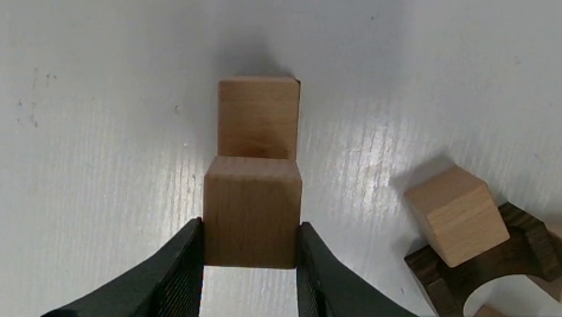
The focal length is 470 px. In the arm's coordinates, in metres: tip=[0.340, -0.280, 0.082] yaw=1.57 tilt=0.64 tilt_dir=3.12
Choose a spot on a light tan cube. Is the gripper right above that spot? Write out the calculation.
Light tan cube: at (461, 223)
Going straight down, the gripper lands at: (250, 229)
Offset right in the picture: about 0.089 m
Offset up in the picture: about -0.016 m
Picture right, in the arm's axes = (cos(yaw), sin(yaw)) = (cos(1.57), sin(1.57)) = (0.001, 1.000)
Picture up, in the arm's axes = (-sin(yaw), cos(yaw)) = (-1.000, 0.001)
Move = offset right * picture right + offset up * picture up = 0.089 * (0.001, 1.000) + (-0.016) * (-1.000, 0.001) = (0.016, 0.089) m
New position = tip + move = (0.340, -0.280) + (0.016, 0.089) = (0.356, -0.191) m
Distance to move = sqrt(0.016^2 + 0.089^2) = 0.090 m
Lined up (within 0.02 m)? 0.090 >= 0.02, so no
